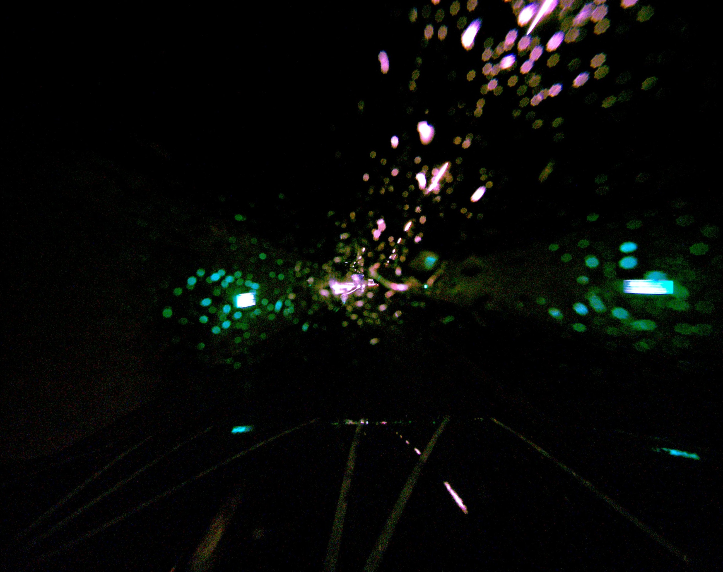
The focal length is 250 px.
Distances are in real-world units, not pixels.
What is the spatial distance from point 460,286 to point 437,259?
23.8 feet

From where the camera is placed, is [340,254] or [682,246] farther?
[340,254]

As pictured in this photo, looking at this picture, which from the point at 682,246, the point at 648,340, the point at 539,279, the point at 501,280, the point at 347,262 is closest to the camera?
the point at 682,246

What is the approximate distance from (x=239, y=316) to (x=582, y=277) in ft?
31.7

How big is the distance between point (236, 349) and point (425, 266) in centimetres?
2807

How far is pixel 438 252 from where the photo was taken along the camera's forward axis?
80.4ft

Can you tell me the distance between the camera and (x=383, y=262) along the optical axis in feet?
126

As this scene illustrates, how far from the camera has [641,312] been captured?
5.98 meters

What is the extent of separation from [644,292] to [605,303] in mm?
1023

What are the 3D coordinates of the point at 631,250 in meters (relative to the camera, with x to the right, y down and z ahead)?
(6.56, -0.94, 6.21)

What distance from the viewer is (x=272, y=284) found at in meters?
8.20

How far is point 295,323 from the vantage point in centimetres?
1086

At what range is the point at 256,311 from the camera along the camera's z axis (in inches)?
272

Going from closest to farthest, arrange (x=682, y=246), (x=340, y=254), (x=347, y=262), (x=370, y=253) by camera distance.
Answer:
(x=682, y=246), (x=370, y=253), (x=340, y=254), (x=347, y=262)

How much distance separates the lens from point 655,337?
5.67 metres

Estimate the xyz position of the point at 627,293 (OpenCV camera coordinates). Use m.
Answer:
(6.57, 0.13, 6.30)

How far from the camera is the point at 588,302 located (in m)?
7.43

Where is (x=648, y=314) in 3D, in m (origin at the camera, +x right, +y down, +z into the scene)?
(6.54, 0.59, 5.81)

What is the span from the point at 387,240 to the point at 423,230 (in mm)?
4110

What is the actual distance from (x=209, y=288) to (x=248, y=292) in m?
1.59

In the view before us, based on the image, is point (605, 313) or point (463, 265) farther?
point (463, 265)

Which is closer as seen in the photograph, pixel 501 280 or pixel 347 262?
pixel 501 280

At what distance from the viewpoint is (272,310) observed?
8138 mm
